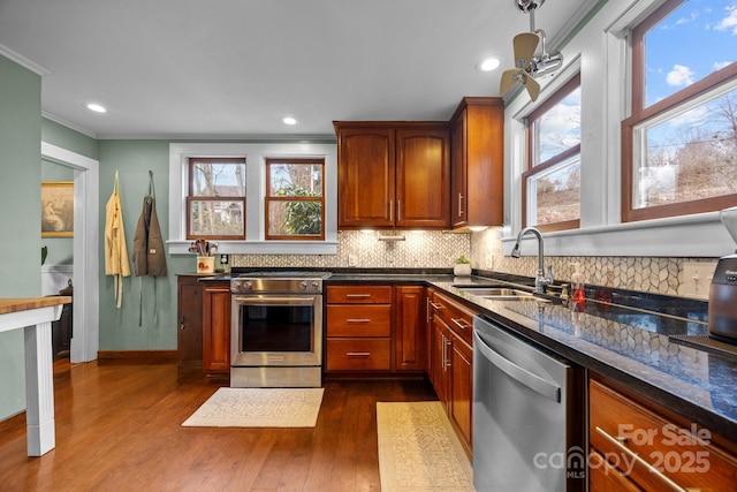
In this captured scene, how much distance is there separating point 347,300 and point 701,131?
7.82ft

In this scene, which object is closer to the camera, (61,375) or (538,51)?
(538,51)

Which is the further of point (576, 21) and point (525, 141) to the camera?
point (525, 141)

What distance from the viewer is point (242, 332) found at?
291 cm

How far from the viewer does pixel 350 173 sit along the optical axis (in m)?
3.22

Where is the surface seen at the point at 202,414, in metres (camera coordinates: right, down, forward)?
(-1.17, 1.19, 2.38)

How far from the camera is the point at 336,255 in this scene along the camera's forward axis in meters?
3.59

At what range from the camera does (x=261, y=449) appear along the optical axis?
1948 millimetres

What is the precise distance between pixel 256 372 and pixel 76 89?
8.72 ft

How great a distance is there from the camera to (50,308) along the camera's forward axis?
189 centimetres

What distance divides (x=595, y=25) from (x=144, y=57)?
2.63m

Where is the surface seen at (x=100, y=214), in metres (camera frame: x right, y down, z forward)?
(-2.86, -0.33, 3.59)

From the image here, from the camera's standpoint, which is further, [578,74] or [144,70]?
[144,70]

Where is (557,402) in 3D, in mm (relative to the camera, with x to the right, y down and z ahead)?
(490, 405, 871)

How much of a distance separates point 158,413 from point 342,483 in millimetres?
1558

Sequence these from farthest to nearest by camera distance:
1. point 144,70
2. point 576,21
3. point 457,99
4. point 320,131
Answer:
point 320,131
point 457,99
point 144,70
point 576,21

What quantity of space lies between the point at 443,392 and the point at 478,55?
85.6 inches

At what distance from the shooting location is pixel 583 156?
5.90ft

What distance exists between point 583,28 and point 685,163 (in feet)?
3.12

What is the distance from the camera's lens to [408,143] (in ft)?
10.6

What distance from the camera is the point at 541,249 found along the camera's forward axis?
1.99 meters

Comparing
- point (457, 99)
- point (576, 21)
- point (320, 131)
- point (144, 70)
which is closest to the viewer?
point (576, 21)

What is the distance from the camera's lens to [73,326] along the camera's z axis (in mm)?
3512
